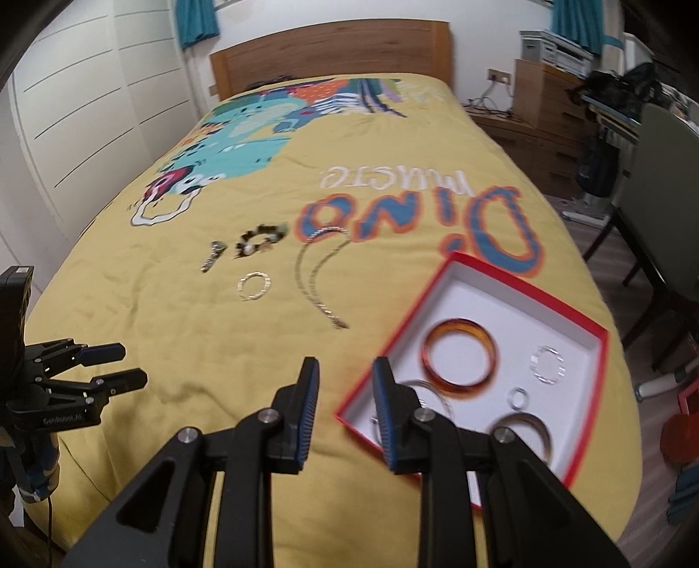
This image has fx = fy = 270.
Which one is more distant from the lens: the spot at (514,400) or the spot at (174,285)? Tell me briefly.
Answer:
The spot at (174,285), I'd say.
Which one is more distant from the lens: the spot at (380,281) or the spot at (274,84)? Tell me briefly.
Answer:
The spot at (274,84), I'd say.
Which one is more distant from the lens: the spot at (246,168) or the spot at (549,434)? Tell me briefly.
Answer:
The spot at (246,168), I'd say.
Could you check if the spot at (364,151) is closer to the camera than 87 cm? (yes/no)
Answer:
Yes
